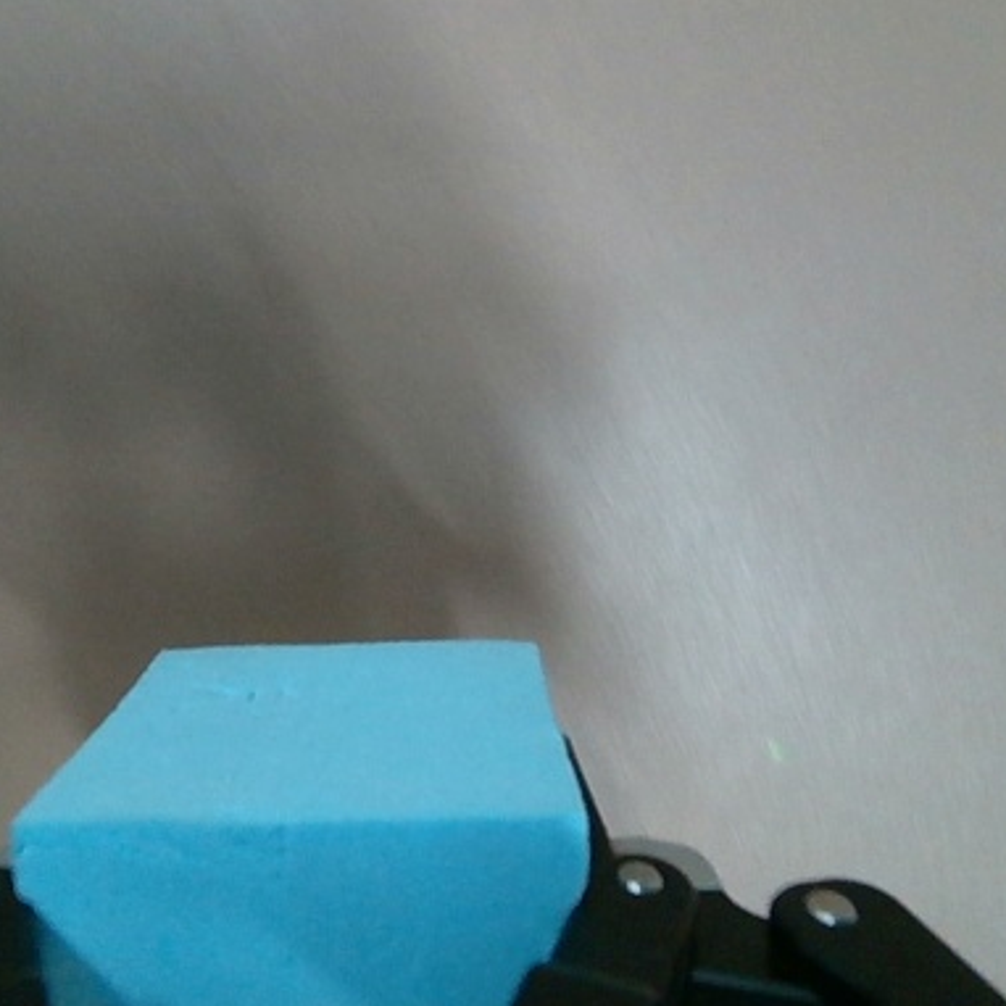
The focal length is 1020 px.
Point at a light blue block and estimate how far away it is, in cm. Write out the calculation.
Position in the image: (301, 836)
Edge pixels: (14, 837), (588, 837)
Size in the image = 588 − 14 = 574 px
True size ≈ 6.0 cm
Depth = focal length × true size ÷ size in the image = 1020 × 6.0 ÷ 574 = 10.7 cm
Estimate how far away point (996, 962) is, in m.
0.20
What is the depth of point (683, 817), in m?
0.20
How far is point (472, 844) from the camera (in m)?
0.10
